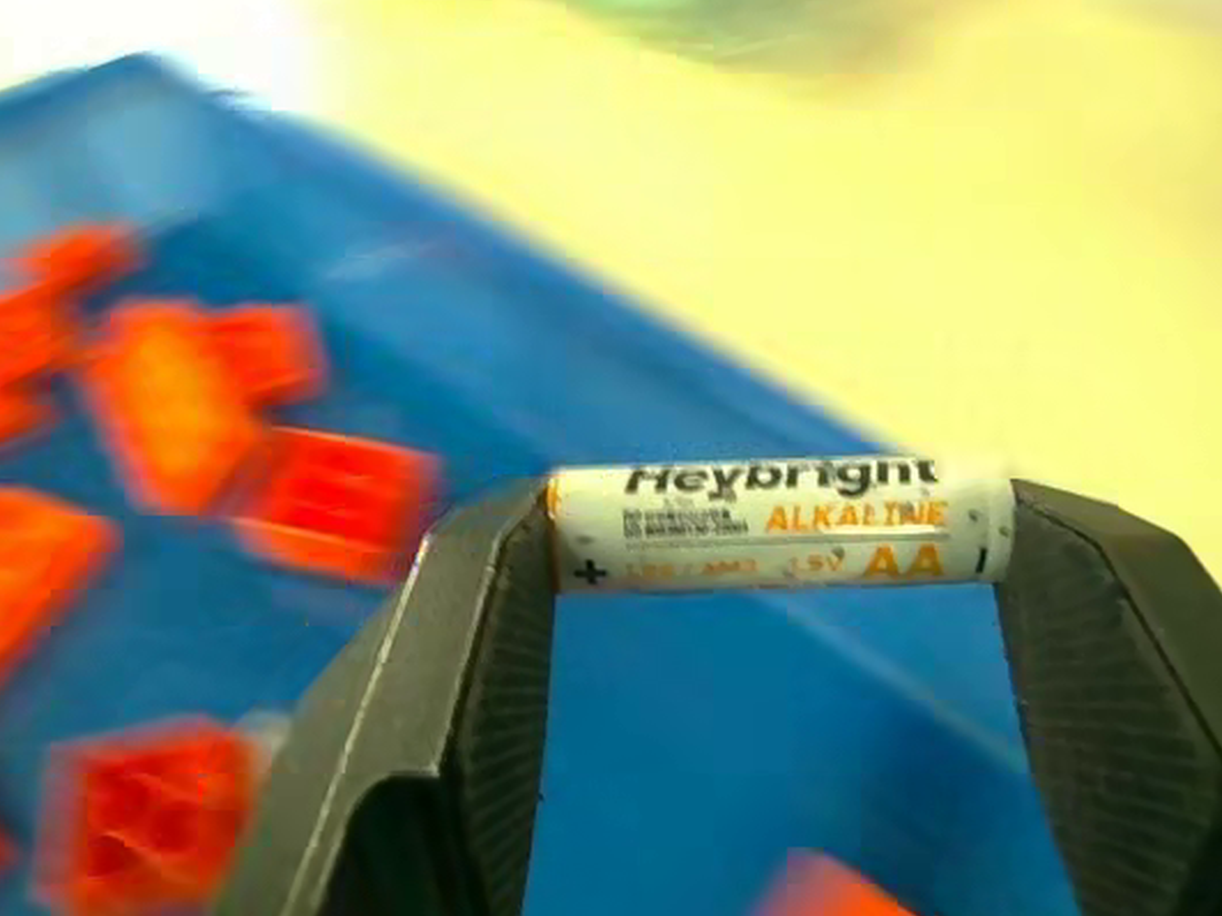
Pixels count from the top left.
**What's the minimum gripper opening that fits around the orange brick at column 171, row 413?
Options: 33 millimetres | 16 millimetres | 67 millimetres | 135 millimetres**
33 millimetres

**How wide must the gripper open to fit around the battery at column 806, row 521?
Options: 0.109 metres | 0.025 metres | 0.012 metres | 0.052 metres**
0.012 metres

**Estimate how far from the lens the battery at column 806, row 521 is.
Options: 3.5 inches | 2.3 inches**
3.5 inches

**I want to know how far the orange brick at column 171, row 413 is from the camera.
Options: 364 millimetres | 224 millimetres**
224 millimetres

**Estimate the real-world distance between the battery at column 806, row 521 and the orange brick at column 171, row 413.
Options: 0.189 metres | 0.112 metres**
0.189 metres

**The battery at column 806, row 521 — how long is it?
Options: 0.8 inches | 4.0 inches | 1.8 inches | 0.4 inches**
1.8 inches

